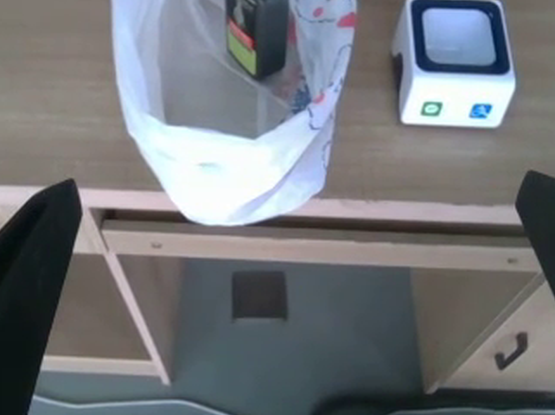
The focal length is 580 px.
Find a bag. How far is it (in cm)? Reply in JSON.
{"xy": [246, 168], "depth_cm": 43.2}
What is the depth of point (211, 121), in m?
0.553
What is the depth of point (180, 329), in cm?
120.8
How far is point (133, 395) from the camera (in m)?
1.134
